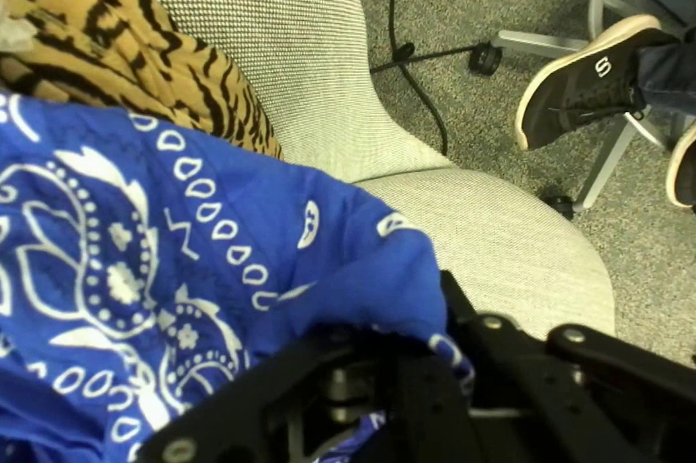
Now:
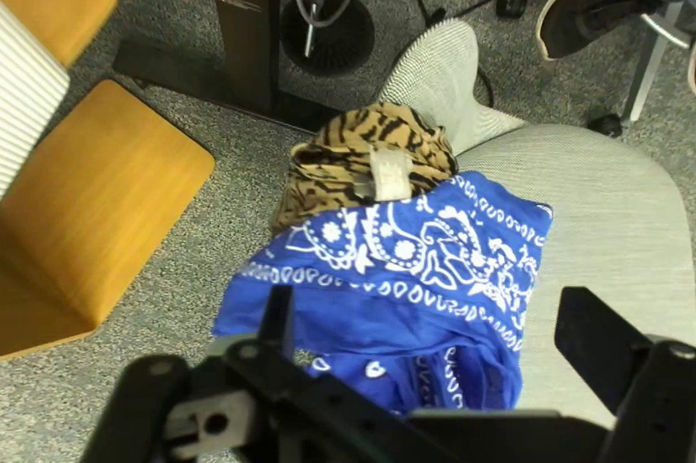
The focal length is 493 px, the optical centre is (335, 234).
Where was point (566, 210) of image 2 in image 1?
[472, 275]
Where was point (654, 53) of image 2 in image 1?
[618, 144]
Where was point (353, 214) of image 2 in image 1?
out of view
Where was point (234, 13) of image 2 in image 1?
out of view
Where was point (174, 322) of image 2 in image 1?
hidden
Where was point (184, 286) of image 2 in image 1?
hidden
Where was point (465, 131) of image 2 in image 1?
[370, 150]
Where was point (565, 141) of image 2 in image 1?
[489, 194]
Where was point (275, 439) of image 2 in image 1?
on the gripper
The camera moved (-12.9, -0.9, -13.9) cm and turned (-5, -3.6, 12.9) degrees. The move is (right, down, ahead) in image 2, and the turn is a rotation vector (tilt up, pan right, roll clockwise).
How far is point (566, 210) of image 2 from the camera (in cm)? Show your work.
Match in image 1: (472, 275)
Lens distortion: small
Without the rotation = (472, 275) rotated by (5, 3.6, -12.9) degrees = (507, 197)
Disparity in x = 507 − 566 = -59 px
Pixels from centre = 507 − 335 = 172 px
Depth = (focal length × move right − pixels from centre × move ahead) ÷ disparity = (493 × (-12.9) − 172 × (-13.9)) ÷ (-59) = (-6359.7 − (-2390.8)) ÷ (-59) = -3968.9 ÷ (-59) = 67.3 cm
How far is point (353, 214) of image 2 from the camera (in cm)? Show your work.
Match in image 1: out of view, so can't triangulate
Depth by eye ≈ 27.6 cm
